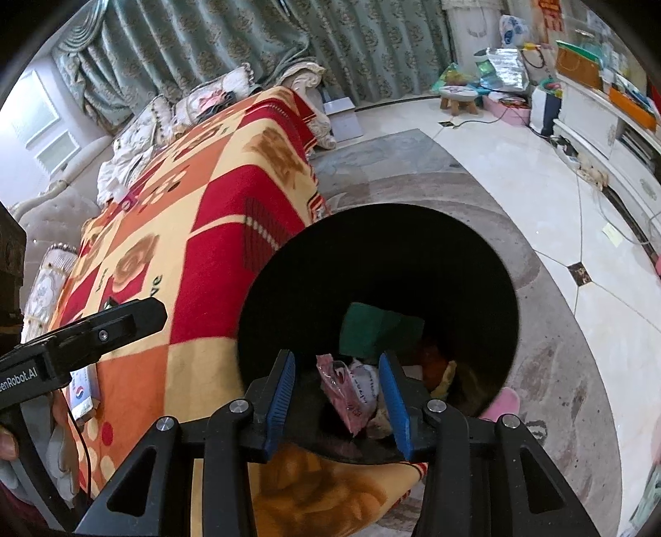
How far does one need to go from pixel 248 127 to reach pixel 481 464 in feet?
2.058

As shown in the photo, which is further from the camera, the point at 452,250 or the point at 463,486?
the point at 452,250

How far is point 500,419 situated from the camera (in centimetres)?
6.4

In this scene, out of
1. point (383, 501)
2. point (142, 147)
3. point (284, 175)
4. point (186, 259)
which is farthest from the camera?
point (142, 147)

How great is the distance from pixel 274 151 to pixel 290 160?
0.217 ft

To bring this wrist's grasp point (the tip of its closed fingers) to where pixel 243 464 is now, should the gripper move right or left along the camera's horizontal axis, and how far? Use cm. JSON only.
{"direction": "left", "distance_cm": 2.5}

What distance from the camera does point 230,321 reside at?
0.189 m

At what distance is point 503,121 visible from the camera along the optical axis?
104.0 cm

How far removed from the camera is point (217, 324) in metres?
0.183

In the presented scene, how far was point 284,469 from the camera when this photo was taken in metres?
0.168

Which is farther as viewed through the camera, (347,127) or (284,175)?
(347,127)

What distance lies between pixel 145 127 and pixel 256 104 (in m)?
1.486

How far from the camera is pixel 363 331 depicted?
0.998 feet

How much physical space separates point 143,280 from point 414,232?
0.315 metres

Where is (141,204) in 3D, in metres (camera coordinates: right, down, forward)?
(-0.456, -0.213, 0.454)

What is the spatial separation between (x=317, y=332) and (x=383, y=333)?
82 millimetres

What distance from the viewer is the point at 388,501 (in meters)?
0.192

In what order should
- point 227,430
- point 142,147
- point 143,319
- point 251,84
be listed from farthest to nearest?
1. point 142,147
2. point 251,84
3. point 143,319
4. point 227,430

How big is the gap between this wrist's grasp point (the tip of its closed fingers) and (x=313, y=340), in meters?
0.145

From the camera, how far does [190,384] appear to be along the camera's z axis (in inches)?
6.20

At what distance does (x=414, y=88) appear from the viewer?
1.468 m

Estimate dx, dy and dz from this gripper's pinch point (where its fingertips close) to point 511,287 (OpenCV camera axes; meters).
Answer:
(0.113, -0.040, 0.006)

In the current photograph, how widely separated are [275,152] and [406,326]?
0.373 metres

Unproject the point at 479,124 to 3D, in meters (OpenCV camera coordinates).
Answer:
(0.862, -0.989, 1.065)

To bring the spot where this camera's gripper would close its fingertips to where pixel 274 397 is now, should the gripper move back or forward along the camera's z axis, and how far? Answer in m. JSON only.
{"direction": "back", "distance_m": 0.045}

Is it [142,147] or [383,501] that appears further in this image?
[142,147]

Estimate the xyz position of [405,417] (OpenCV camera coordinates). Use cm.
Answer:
(2.4, 4.0, 7.4)
